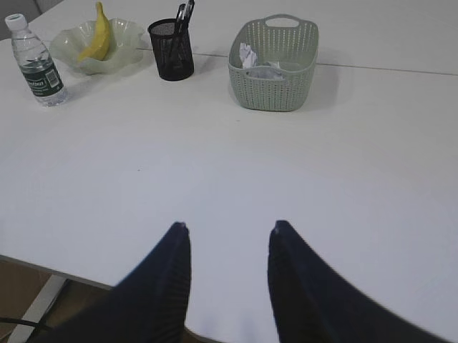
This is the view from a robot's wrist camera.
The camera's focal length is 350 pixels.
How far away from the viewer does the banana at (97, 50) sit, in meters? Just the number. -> 0.818
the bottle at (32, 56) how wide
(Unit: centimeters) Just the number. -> 5.8
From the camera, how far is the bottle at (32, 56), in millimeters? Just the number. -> 651
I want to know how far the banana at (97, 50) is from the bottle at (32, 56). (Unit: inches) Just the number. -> 7.4
